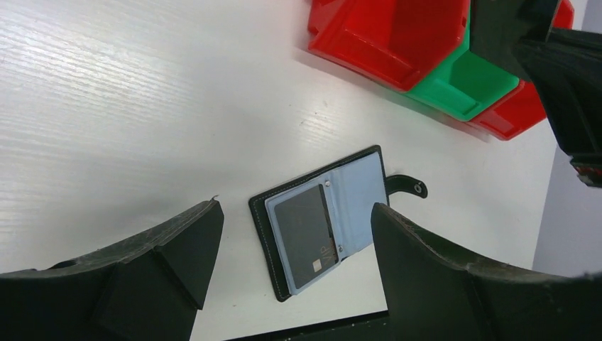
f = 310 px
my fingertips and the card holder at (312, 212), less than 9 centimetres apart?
no

